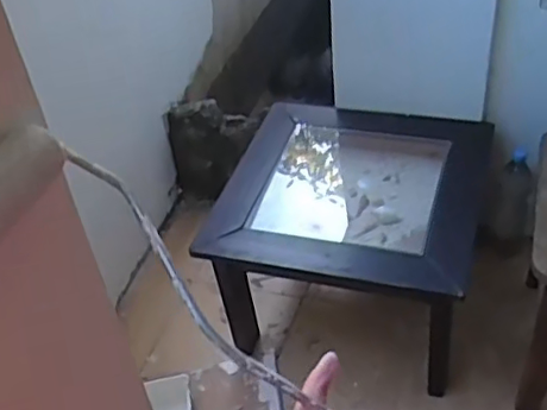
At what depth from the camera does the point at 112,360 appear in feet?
1.747

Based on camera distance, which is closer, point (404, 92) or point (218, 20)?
point (404, 92)

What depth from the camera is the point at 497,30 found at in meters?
1.486

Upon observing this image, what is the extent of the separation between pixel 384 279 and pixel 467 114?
1.731 feet

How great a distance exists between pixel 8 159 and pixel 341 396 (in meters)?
1.342

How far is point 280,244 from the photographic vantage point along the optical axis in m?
1.461

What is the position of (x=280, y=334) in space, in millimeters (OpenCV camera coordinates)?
(16, 323, 1731)

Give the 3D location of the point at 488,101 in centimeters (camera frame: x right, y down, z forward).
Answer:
(50.4, -24.3, 161.2)

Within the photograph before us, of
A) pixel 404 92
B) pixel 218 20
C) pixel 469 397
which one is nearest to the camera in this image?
pixel 469 397

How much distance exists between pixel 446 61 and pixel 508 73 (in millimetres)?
143

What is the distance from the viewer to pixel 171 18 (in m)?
1.957

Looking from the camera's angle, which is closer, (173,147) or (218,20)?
(173,147)

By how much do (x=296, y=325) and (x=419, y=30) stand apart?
0.767 meters

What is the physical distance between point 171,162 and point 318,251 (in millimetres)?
807

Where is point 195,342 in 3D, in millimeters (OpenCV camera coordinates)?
(-193, 342, 1730)

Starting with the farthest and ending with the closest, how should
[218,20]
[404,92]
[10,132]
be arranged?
1. [218,20]
2. [404,92]
3. [10,132]

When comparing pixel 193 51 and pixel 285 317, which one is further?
pixel 193 51

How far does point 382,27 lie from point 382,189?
378 mm

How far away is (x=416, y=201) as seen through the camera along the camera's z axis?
1.575 meters

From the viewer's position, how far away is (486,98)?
160.7 cm

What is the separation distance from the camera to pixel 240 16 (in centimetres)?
247.6

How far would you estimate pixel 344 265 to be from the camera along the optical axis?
140.9cm

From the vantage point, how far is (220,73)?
2.390 metres
